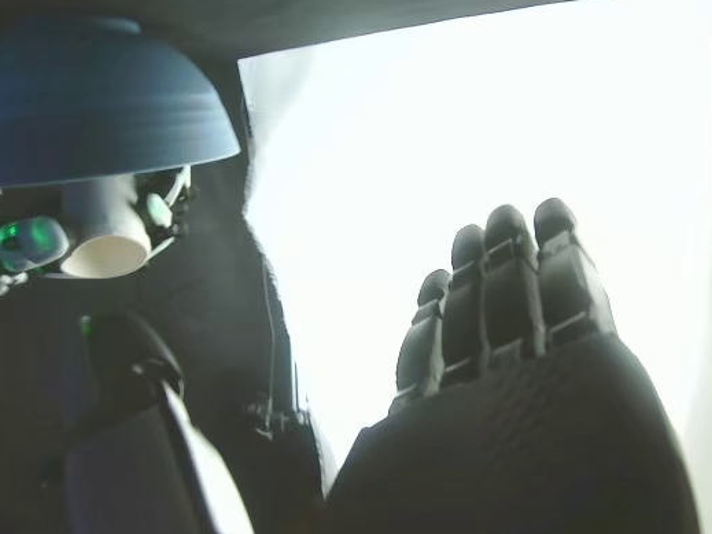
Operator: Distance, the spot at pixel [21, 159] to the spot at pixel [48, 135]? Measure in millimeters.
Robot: 15
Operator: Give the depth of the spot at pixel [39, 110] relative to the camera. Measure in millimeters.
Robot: 196
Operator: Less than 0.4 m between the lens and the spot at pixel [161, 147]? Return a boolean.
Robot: True
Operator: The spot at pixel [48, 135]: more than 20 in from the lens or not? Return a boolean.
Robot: False
